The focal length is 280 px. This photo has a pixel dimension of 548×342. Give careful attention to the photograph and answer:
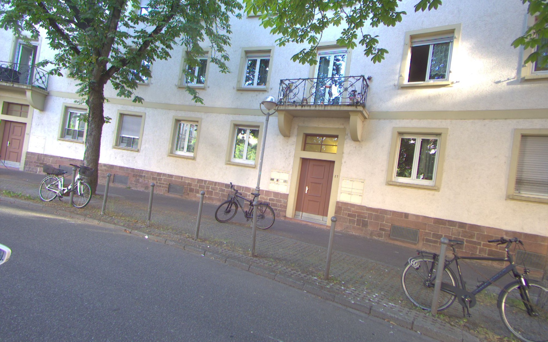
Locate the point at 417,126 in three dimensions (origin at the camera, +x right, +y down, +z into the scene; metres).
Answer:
(4.37, -1.53, 8.63)

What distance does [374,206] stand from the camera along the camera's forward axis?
9105 mm

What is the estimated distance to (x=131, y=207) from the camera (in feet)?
28.7

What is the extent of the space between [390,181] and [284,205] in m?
3.78

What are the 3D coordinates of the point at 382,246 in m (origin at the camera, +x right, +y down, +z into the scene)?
(3.08, 1.88, 8.06)

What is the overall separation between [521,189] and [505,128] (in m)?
1.59

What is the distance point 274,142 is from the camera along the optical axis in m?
11.0

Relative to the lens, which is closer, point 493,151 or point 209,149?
point 493,151

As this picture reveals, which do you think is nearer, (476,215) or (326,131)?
(476,215)

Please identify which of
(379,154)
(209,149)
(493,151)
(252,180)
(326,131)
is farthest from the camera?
(209,149)

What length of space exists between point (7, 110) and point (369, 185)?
58.2ft

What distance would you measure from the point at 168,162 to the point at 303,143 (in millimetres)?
6266

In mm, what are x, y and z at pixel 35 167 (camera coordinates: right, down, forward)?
(-11794, -518, 13833)

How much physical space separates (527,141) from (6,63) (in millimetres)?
21223

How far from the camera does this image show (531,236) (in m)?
6.93

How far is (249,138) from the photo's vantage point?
38.8 feet

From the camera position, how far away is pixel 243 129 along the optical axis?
11740 millimetres

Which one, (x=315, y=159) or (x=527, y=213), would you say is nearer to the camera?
(x=527, y=213)

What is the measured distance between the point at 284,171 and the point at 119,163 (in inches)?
322

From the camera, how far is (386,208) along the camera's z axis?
351 inches

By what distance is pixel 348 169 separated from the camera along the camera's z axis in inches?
379

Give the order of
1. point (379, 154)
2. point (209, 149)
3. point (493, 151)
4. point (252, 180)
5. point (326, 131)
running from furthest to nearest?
1. point (209, 149)
2. point (252, 180)
3. point (326, 131)
4. point (379, 154)
5. point (493, 151)

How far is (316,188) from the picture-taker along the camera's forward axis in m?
10.4
